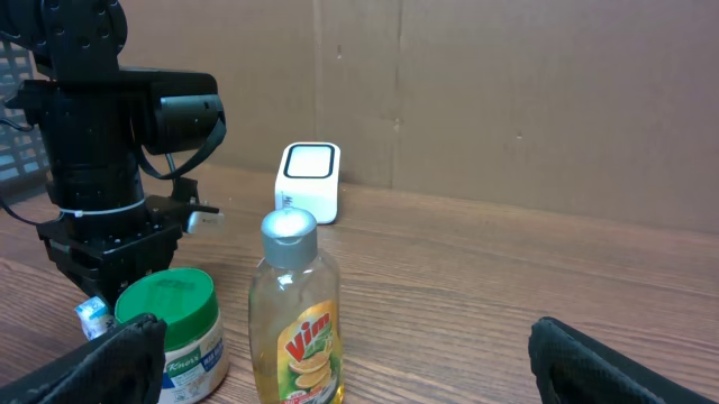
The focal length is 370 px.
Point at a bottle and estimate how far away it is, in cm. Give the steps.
Pixel: (296, 341)
Opposite edges: (250, 308), (339, 304)
Span in pixels = sqrt((339 - 250)^2 + (308 - 304)^2) = 89 px
True span ≈ 5.5 cm
Depth = focal length * true span / span in pixels = 370 * 5.5 / 89 = 22.9 cm
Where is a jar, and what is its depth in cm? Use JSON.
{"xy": [173, 293], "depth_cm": 26.5}
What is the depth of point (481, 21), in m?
0.509
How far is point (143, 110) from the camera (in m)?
0.276
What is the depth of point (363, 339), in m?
0.337
